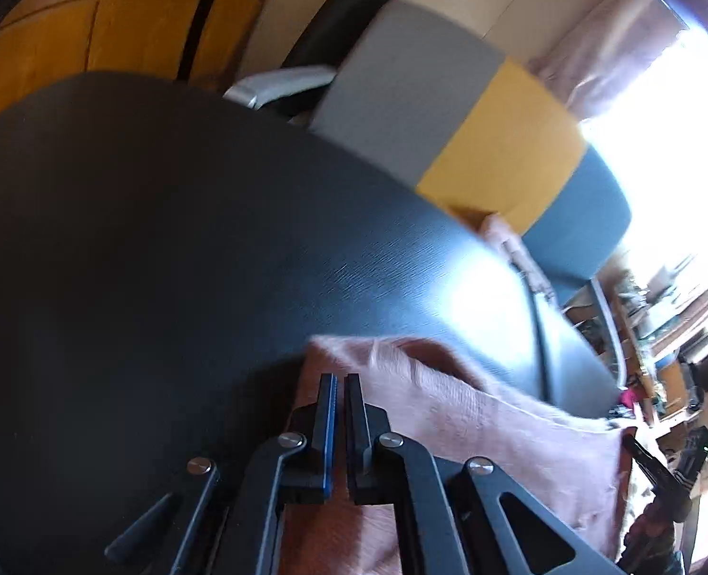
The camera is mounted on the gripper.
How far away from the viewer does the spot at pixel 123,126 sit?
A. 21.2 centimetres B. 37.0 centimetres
A. 21.2 centimetres
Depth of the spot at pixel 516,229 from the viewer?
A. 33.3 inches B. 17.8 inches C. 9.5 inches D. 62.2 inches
A. 33.3 inches
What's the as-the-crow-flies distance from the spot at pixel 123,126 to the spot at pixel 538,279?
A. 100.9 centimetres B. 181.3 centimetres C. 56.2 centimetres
A. 100.9 centimetres
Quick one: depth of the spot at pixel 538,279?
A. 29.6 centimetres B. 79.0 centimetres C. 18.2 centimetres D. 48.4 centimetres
B. 79.0 centimetres
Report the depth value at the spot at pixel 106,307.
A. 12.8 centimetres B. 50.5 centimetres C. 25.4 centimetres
A. 12.8 centimetres
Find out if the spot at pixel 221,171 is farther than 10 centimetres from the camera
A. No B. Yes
B. Yes
